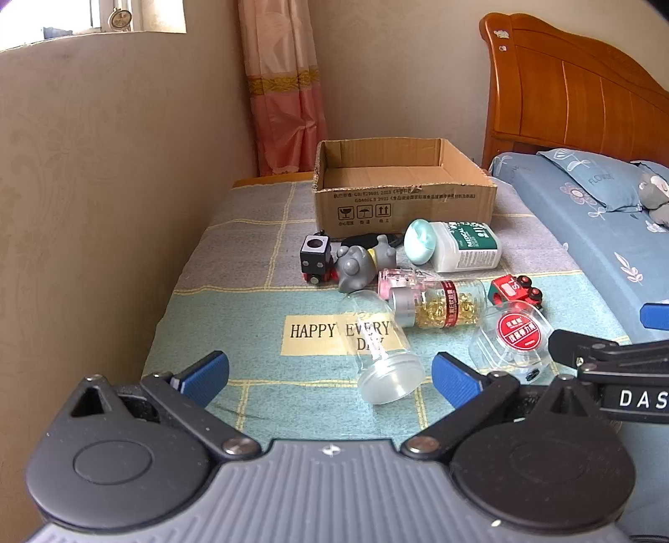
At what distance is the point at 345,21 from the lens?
2.958ft

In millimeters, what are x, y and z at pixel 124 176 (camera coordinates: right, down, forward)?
(-286, -144, 345)

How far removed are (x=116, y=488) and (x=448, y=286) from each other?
0.289 metres

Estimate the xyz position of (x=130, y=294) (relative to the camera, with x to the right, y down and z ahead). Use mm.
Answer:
(-278, 20, 367)

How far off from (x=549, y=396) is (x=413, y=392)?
0.191m

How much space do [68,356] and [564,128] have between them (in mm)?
1622

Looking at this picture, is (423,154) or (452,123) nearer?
(423,154)

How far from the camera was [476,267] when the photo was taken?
35.0 cm

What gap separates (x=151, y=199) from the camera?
420mm

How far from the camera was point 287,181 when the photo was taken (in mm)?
594

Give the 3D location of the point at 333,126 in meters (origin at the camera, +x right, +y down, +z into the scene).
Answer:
(0.011, -0.647, 1.197)

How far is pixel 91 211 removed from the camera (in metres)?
0.285

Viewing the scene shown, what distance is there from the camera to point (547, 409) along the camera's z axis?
66 millimetres

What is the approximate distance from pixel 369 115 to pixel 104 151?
111.0 centimetres

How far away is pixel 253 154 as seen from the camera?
38.67 inches

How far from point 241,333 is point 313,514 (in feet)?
0.949

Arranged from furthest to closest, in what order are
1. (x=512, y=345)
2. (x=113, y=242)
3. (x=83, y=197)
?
(x=113, y=242) → (x=83, y=197) → (x=512, y=345)

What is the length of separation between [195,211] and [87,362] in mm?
387

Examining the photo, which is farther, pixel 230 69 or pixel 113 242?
pixel 230 69

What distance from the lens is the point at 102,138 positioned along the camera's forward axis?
285 millimetres

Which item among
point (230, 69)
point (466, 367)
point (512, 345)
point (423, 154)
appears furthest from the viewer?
point (230, 69)

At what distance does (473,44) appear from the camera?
91.1 centimetres
